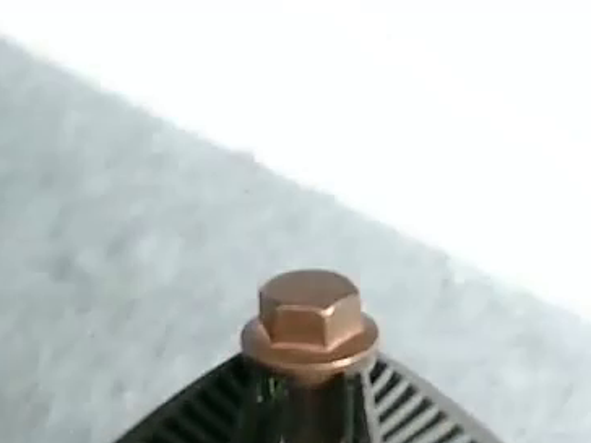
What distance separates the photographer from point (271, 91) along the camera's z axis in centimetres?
49.8

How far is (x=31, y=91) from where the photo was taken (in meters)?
0.441

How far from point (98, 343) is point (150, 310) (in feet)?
0.108

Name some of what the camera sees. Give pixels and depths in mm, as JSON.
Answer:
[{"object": "copper bolt", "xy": [310, 325], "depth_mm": 115}]

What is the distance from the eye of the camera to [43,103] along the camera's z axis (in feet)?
1.434

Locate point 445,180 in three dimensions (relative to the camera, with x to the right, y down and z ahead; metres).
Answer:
(0.105, -0.028, 0.511)

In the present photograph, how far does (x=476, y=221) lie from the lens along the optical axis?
1.717 feet

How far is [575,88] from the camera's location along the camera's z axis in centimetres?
46.4

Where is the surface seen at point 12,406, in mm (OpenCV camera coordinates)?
(-107, 70, 282)

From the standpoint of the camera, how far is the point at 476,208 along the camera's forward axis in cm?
51.8

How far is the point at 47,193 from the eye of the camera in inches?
14.99

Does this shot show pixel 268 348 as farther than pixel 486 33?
No

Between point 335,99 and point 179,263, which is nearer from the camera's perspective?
point 179,263

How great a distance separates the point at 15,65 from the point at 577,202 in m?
0.376

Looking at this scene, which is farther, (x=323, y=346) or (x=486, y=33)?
(x=486, y=33)

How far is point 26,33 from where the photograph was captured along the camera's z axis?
491mm

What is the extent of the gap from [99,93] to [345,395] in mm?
389

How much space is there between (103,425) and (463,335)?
221mm
